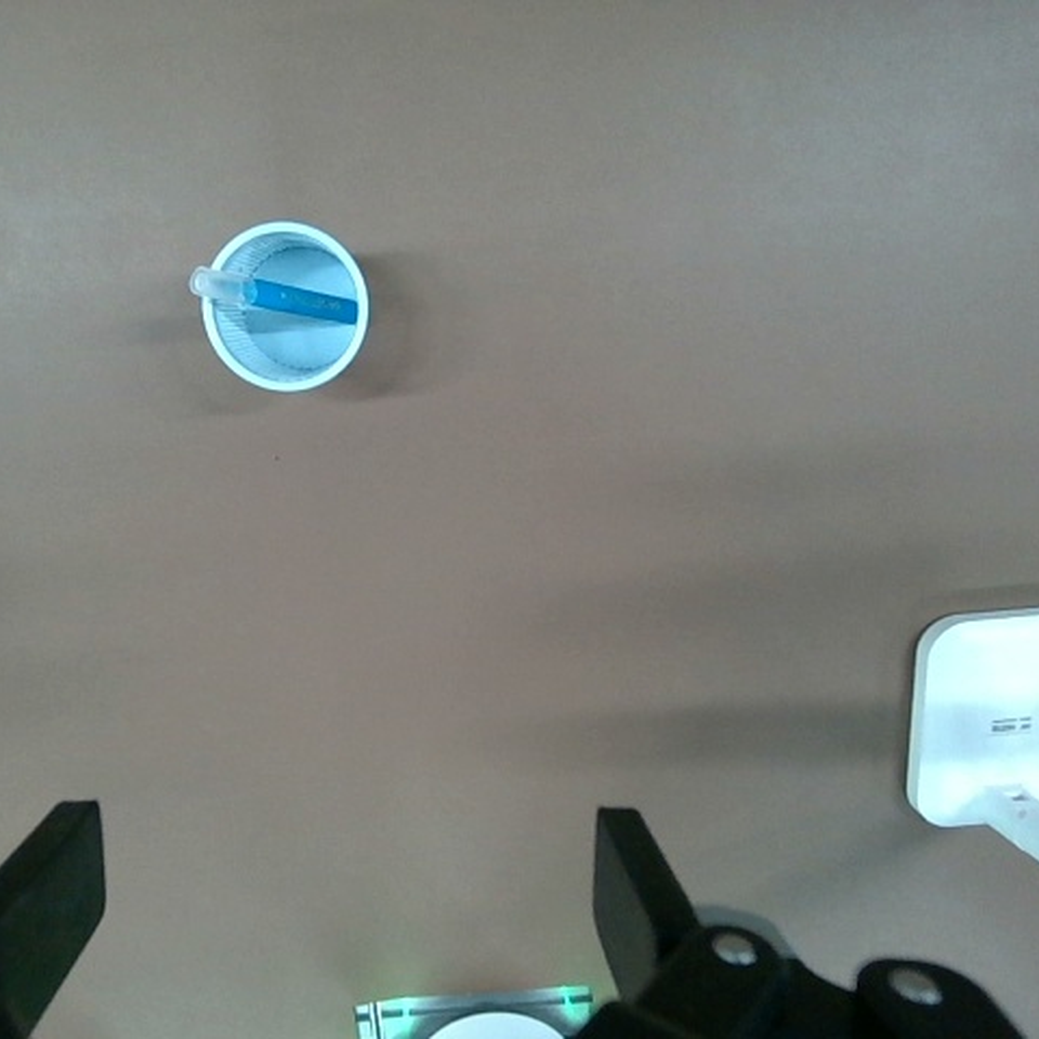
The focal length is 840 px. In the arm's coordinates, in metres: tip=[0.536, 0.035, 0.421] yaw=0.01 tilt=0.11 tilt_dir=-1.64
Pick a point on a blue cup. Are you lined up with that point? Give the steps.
Blue cup: at (284, 382)
Going straight down, the gripper lands at: (394, 475)
Error right in the picture: about -0.059 m
Error up in the picture: about 0.069 m
Picture right, in the arm's axes = (cos(yaw), sin(yaw)) = (cos(0.01), sin(0.01)) = (1.000, 0.010)
Picture up, in the arm's axes = (-sin(yaw), cos(yaw)) = (-0.010, 1.000)
Move = error right * picture right + error up * picture up = -0.059 * (1.000, 0.010) + 0.069 * (-0.010, 1.000) = (-0.060, 0.068) m
New position = tip + move = (0.536, 0.035) + (-0.060, 0.068) = (0.476, 0.103) m
Length of the move = sqrt((-0.060)^2 + 0.068^2) = 0.091 m
Lined up (within 0.02 m)? 0.091 >= 0.02, so no
